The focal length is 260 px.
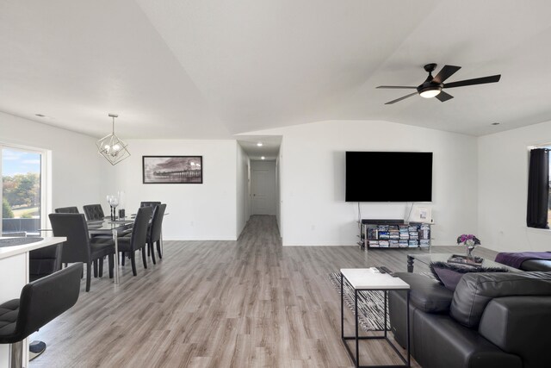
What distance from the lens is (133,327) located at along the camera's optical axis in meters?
2.45

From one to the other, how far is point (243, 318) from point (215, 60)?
8.19 ft

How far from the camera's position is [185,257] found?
4879mm

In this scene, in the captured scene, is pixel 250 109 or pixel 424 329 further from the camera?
pixel 250 109

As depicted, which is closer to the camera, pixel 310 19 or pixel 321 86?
pixel 310 19

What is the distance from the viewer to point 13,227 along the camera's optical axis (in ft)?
14.1

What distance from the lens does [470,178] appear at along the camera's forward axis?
5828 millimetres

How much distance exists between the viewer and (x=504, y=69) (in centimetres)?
298

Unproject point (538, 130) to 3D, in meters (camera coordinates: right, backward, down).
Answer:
(4.63, -4.64, -0.94)

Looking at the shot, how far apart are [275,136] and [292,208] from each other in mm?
1631

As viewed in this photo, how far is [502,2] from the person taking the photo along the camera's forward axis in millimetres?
1931

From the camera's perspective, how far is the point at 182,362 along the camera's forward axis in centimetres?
195

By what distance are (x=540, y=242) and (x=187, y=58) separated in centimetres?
622

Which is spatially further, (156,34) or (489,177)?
(489,177)

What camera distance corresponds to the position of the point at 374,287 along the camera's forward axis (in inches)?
69.8

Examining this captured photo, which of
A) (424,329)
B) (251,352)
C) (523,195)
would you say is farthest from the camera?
(523,195)

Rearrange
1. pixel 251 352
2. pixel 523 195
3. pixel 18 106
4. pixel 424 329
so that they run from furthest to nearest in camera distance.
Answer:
pixel 523 195 → pixel 18 106 → pixel 251 352 → pixel 424 329

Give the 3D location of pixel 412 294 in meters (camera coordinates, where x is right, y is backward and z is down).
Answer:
(0.97, -1.86, 0.78)

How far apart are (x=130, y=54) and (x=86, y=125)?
11.4ft

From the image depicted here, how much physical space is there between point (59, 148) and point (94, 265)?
2.82 m

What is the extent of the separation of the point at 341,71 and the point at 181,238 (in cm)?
528

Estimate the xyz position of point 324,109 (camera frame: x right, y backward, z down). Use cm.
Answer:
(87, -472, -133)

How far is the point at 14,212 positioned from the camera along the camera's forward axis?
14.3ft
